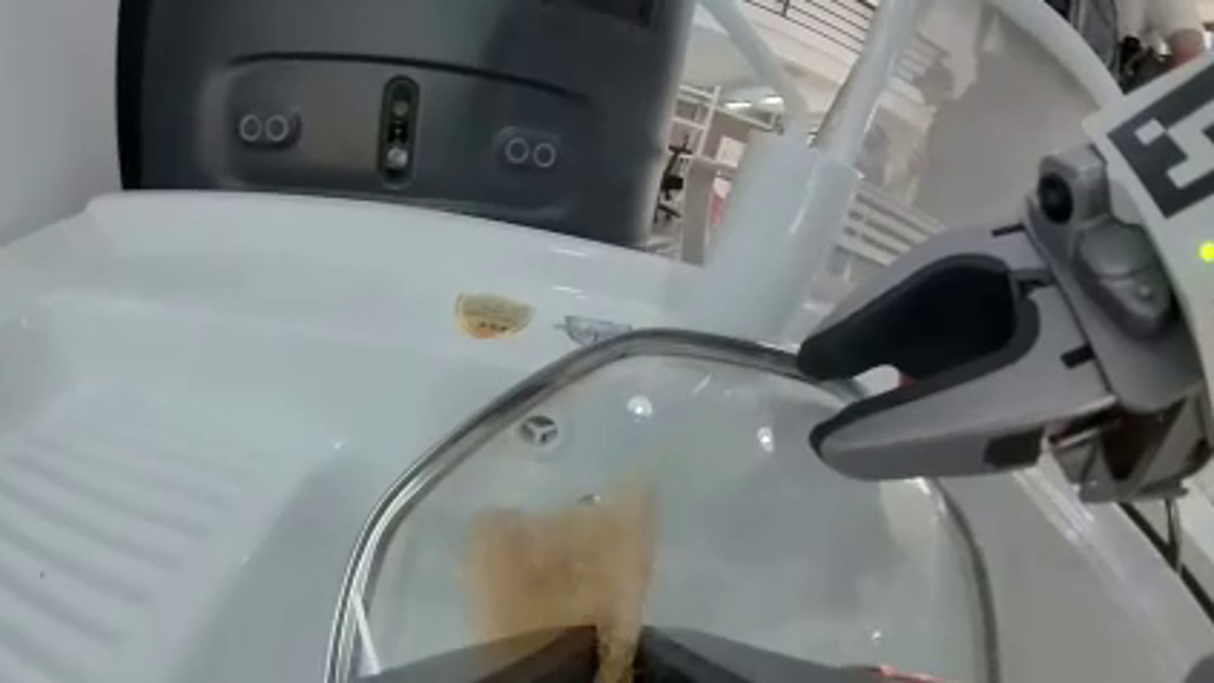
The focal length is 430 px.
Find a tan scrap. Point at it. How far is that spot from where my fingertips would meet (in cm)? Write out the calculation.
Where the fingertips would meet: at (634, 604), depth ≈ 11.0 cm
Tan scrap: at (492, 317), depth ≈ 21.3 cm
Forward = object depth - fingertip depth = 21.3 - 11.0 = 10.3 cm
Right of the fingertips ≈ -6.6 cm
Down from the fingertips ≈ -9.9 cm
Distance = sqrt(forward^2 + right^2 + down^2) = sqrt(10.3^2 + (-6.6)^2 + (-9.9)^2) = 15.7 cm
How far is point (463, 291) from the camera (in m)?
0.226
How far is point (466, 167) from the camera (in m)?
0.357
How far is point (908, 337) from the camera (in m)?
0.168
